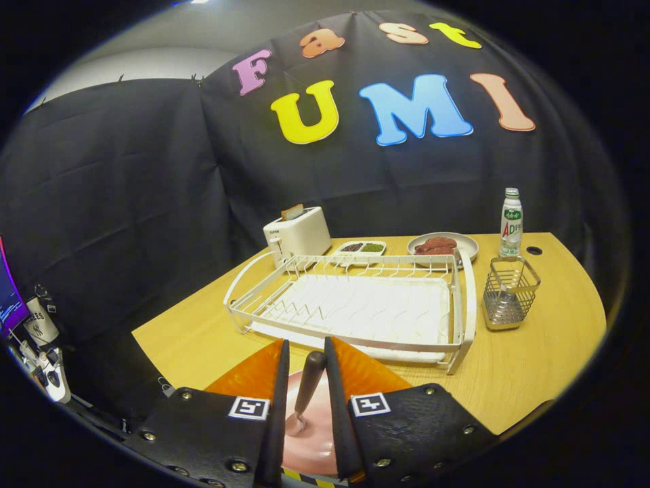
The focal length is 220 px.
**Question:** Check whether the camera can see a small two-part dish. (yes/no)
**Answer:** yes

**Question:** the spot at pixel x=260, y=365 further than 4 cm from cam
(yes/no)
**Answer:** yes

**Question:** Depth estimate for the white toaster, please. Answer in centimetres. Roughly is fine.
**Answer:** Roughly 60 cm.

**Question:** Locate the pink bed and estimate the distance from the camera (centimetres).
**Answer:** I can't find the pink bed in this picture.

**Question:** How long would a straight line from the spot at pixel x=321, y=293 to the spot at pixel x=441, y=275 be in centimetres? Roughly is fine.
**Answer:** Around 27 cm, point to point.

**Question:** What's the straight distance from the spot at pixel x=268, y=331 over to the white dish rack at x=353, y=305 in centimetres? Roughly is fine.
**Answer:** I get 17 cm.

